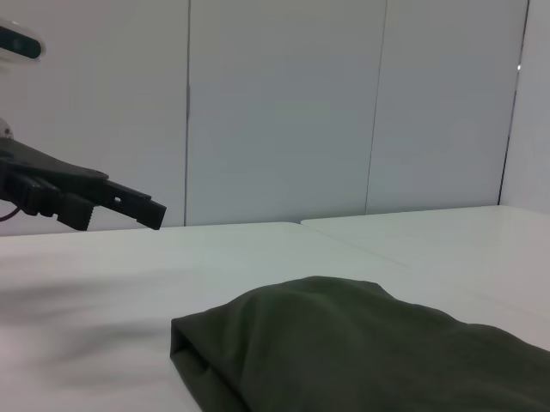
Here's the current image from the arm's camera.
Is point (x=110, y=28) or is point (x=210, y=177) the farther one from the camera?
point (x=210, y=177)
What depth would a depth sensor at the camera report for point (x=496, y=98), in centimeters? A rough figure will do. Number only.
117
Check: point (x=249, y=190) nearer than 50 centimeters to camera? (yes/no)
no
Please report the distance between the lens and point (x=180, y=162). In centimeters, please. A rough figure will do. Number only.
84
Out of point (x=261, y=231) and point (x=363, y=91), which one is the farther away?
point (x=363, y=91)
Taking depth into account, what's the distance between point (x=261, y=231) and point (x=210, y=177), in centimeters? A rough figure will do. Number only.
12
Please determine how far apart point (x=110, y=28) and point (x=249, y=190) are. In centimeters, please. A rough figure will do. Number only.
34
